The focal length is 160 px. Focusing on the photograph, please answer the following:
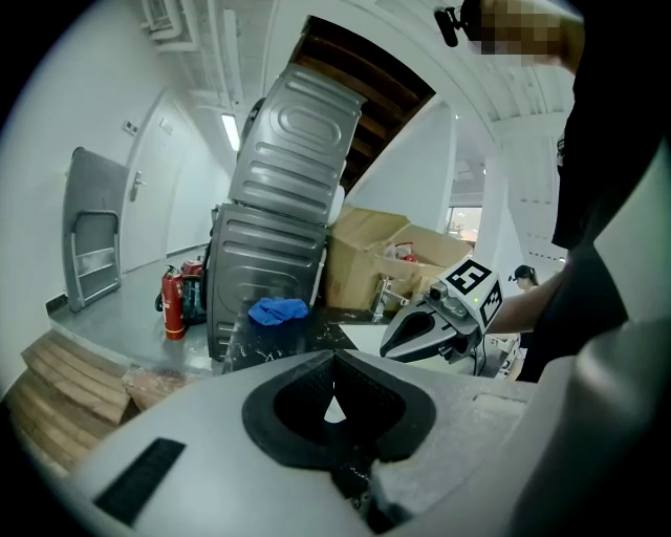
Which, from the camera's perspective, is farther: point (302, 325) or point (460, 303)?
point (302, 325)

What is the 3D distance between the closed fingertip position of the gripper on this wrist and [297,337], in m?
0.28

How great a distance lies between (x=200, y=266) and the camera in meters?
1.01

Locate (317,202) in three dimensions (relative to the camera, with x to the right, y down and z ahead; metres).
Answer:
(-0.085, -0.317, 0.722)

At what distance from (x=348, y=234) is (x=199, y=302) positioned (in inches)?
48.01

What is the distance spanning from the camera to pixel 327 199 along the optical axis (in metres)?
0.74

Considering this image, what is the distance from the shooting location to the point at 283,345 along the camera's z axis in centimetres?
30.2

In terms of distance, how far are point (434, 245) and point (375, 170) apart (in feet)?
5.02

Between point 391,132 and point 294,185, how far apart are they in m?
1.56

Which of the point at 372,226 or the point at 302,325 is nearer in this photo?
the point at 302,325

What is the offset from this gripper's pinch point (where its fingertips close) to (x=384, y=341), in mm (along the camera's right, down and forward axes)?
(64, 52, 102)

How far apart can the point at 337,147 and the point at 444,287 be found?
814 mm

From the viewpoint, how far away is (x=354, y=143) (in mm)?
1530

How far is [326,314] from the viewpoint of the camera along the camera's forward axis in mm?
518

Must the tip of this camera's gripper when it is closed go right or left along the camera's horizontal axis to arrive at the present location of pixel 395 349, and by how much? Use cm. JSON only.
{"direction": "right", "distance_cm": 7.3}

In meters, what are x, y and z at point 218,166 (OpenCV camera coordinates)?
(-2.589, -2.297, 2.686)

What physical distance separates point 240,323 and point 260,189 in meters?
0.56

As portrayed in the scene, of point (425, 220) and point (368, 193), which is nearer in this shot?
point (425, 220)

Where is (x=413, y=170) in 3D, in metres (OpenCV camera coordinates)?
(0.771, -0.969, 1.311)

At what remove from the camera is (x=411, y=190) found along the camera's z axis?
1.32 meters

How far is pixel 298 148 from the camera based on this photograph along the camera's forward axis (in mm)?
615

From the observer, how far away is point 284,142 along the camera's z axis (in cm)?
58.3

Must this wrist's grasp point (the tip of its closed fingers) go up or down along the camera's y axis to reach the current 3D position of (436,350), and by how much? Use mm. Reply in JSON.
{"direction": "down", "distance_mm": 60}

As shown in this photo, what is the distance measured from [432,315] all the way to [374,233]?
0.51 metres

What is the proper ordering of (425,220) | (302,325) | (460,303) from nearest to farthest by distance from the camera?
(460,303), (302,325), (425,220)

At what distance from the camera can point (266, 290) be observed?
0.73 meters

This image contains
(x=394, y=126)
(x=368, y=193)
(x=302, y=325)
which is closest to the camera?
(x=302, y=325)
